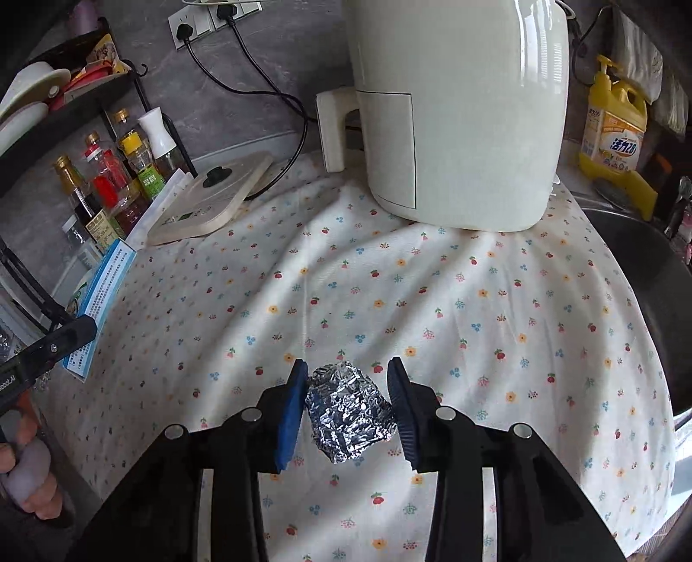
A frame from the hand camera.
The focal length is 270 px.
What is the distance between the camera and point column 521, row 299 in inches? about 7.3 inches
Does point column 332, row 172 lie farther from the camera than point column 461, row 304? yes
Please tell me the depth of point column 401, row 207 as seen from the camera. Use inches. about 9.6 inches
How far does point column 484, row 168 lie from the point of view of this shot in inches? about 7.1 inches
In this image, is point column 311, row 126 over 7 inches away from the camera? yes
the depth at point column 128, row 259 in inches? about 12.3 inches
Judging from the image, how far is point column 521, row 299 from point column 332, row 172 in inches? about 10.6 inches
